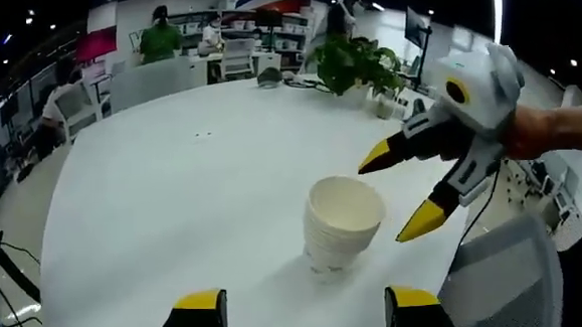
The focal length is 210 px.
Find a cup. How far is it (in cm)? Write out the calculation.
Position in the image: (345, 212)
Opposite edges: (305, 210), (369, 242)
Apparent size = √((369 − 305)² + (242 − 210)²) = 72 px
Actual size ≈ 7.1 cm
Depth = focal length × actual size / apparent size = 210 × 7.1 / 72 = 20.7 cm
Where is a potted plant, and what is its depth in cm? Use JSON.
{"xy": [350, 63], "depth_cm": 64.4}
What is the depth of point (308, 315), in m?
0.219
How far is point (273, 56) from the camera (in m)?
2.509
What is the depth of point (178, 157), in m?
0.423
